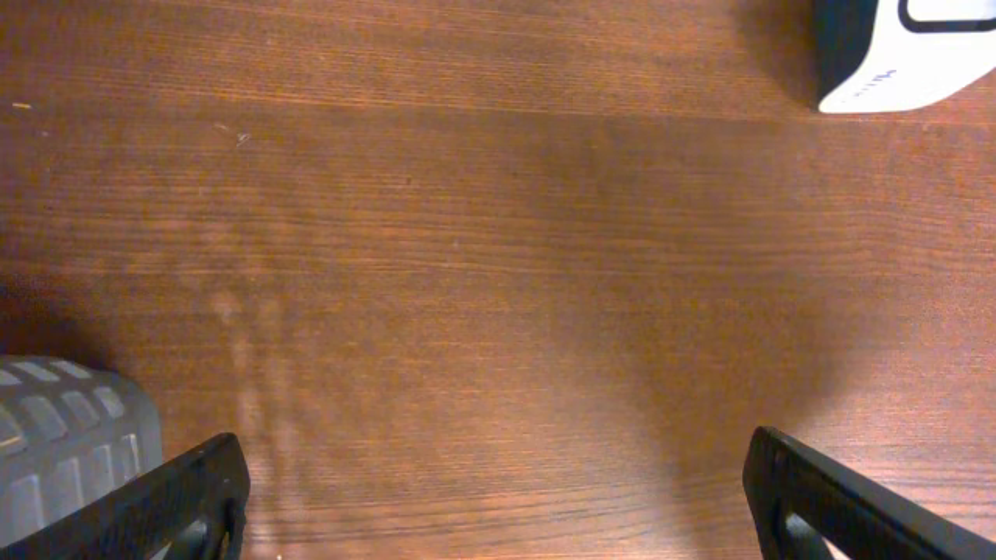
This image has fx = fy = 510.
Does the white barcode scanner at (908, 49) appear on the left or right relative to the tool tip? right
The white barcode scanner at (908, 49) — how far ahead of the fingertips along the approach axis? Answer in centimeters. 24.8
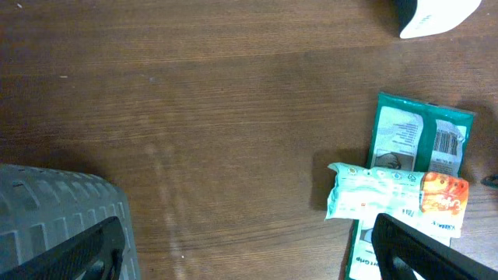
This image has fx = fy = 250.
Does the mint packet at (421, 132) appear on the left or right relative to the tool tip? right
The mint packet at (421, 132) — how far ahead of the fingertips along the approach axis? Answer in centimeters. 25.4
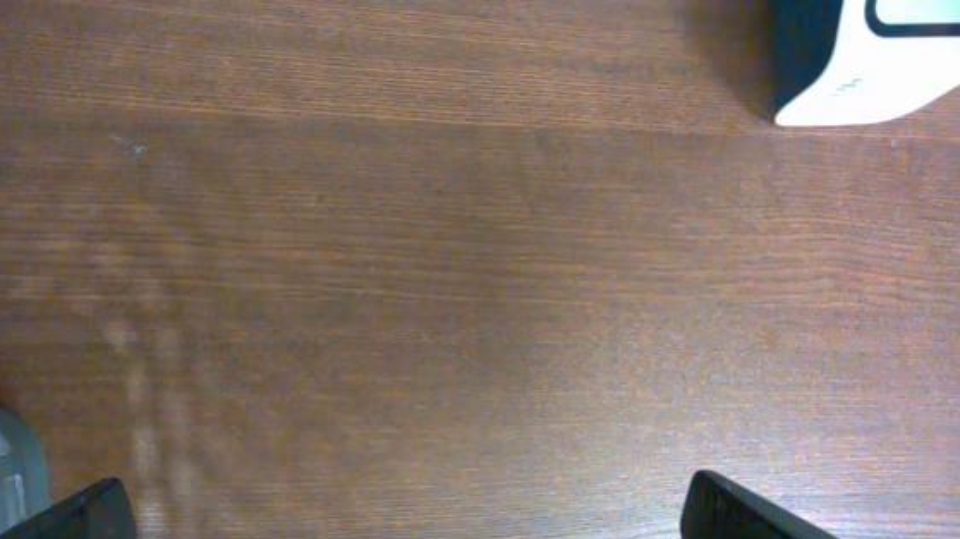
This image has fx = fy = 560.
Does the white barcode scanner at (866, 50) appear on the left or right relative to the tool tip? right
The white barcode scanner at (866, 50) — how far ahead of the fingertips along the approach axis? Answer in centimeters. 24.6
